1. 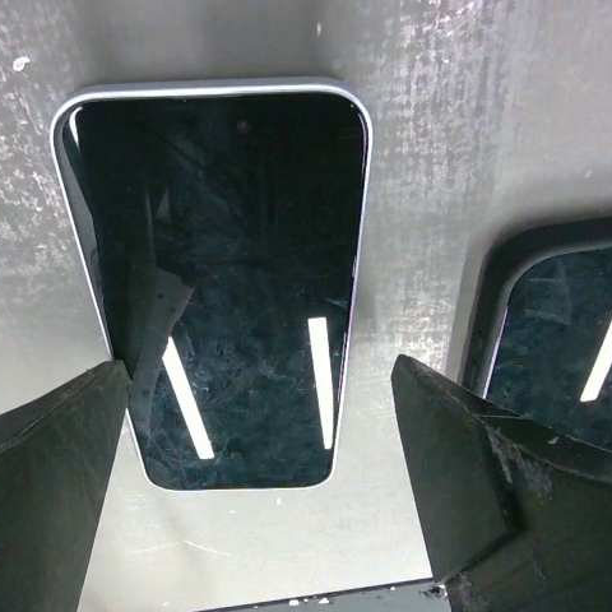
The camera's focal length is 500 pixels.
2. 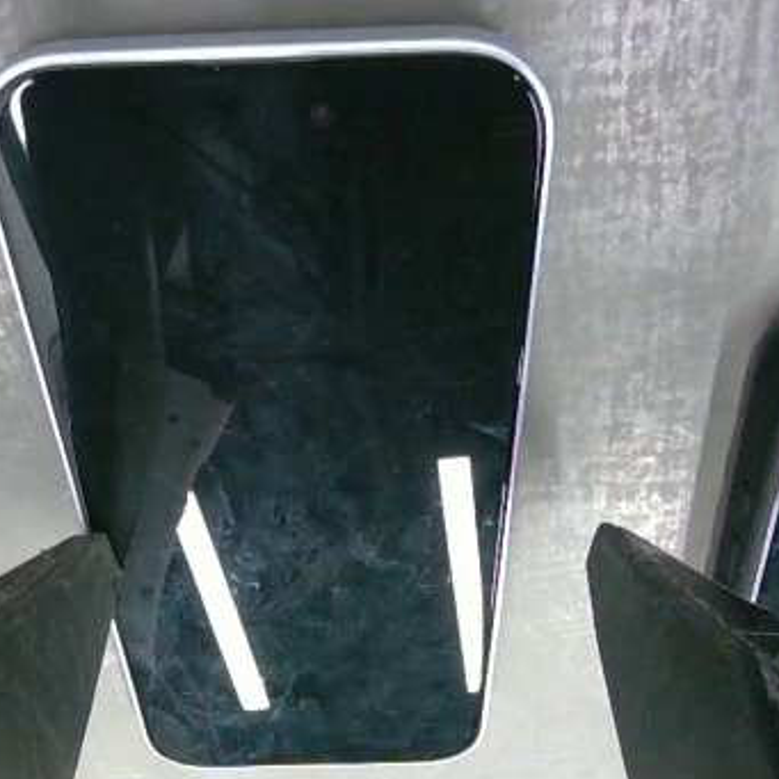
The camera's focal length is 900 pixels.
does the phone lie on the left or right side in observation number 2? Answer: Left.
